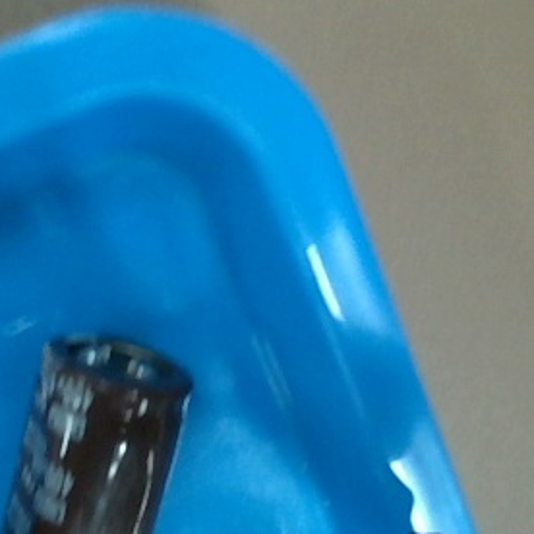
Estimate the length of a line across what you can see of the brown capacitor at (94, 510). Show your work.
Actual span ≈ 2.8 cm
Endpoints: (12, 491), (151, 524)
Span in pixels = sqrt((151 - 12)^2 + (524 - 491)^2) = 143 px
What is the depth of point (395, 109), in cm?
15.9
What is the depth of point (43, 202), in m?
0.149
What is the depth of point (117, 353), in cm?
14.9
